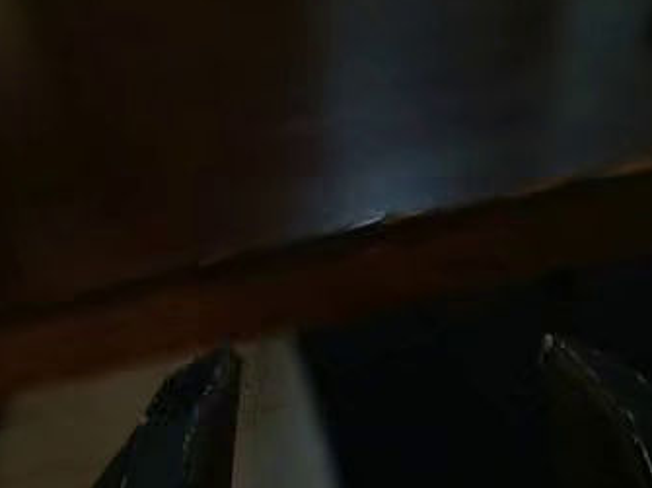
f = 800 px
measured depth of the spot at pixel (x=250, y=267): 0.37 meters
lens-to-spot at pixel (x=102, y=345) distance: 0.37 meters
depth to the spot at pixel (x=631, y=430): 0.08 meters
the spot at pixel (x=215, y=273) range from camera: 0.37 meters
